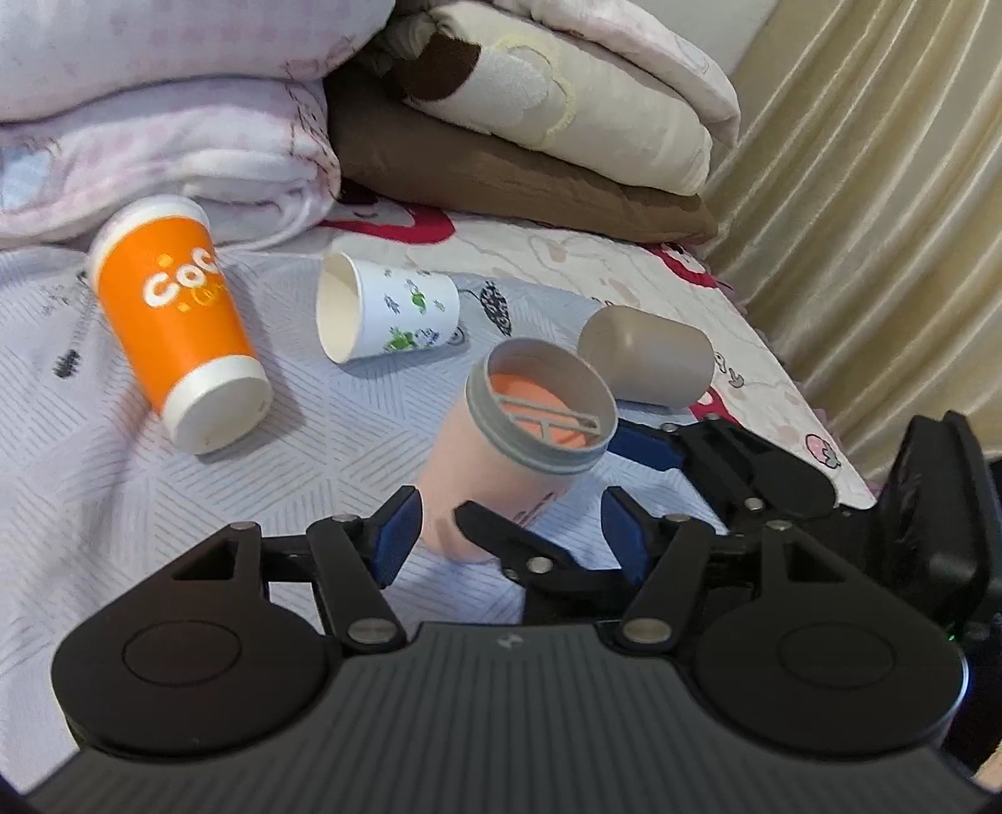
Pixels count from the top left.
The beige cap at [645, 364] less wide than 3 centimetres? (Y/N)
N
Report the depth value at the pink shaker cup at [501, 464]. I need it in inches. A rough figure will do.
about 7 inches
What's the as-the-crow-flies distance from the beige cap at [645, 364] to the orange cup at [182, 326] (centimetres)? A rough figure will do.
about 31 centimetres
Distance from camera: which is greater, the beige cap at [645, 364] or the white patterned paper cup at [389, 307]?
the beige cap
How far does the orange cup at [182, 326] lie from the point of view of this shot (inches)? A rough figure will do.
about 7 inches
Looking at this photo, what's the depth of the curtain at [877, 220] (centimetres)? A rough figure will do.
about 73 centimetres
